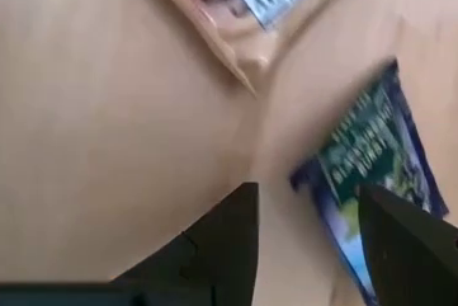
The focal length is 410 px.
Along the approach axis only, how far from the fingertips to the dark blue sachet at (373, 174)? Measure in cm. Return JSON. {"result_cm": 2.4}
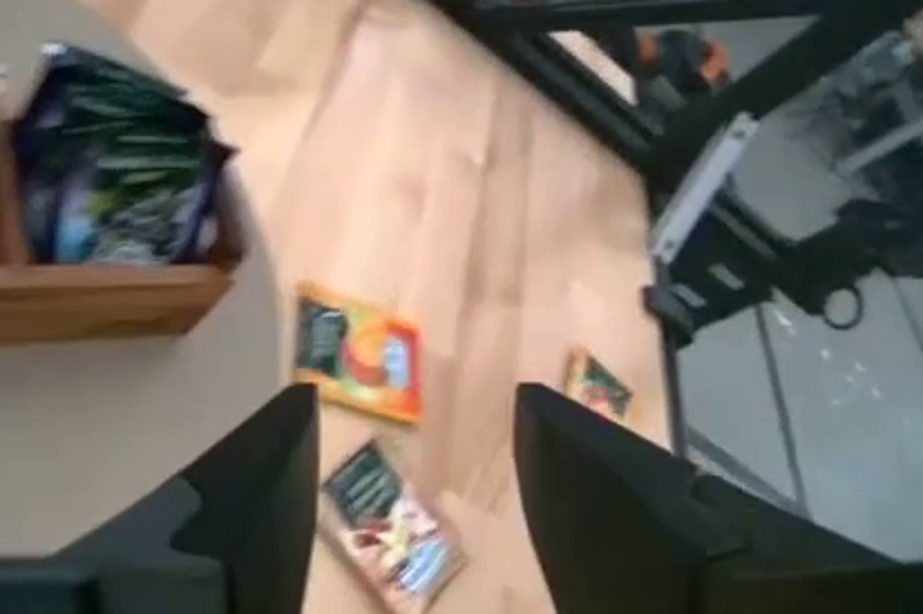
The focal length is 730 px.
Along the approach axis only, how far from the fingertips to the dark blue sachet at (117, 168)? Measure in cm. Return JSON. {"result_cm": 17.2}
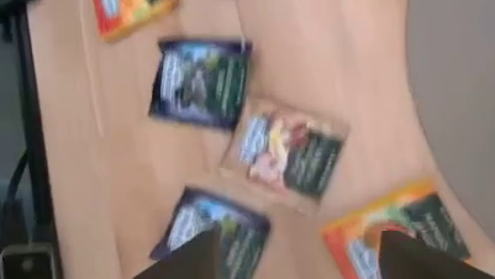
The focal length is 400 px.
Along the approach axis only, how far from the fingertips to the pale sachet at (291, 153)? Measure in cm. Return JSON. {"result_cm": 16.4}
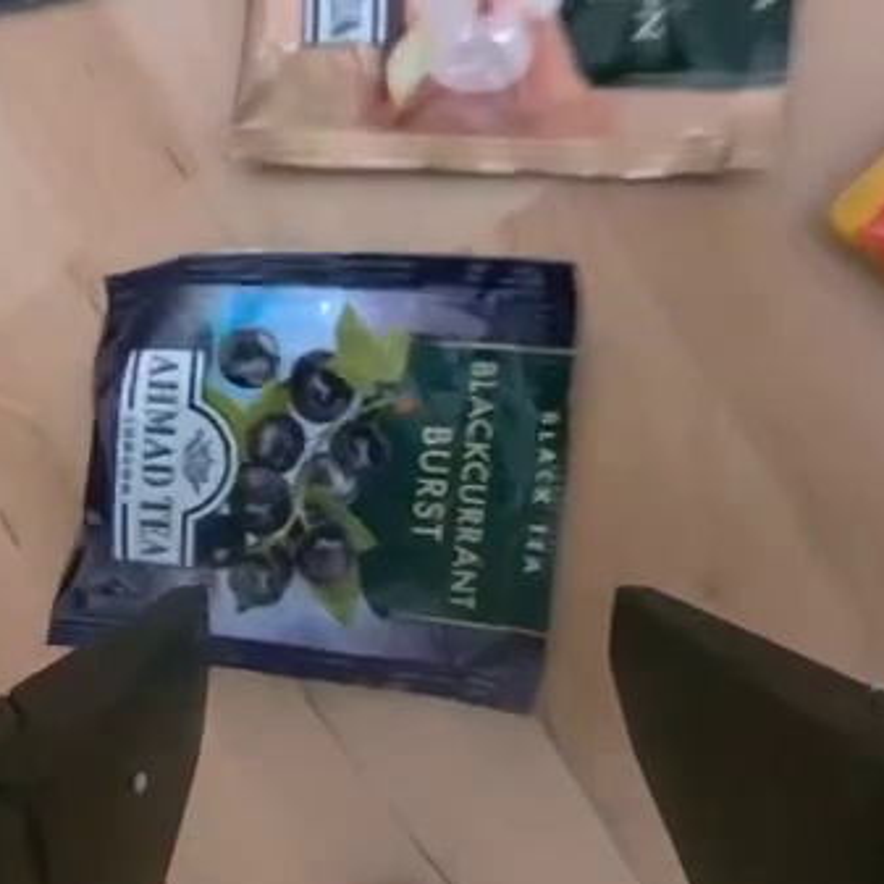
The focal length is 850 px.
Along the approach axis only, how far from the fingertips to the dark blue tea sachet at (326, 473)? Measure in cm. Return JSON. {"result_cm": 2.2}
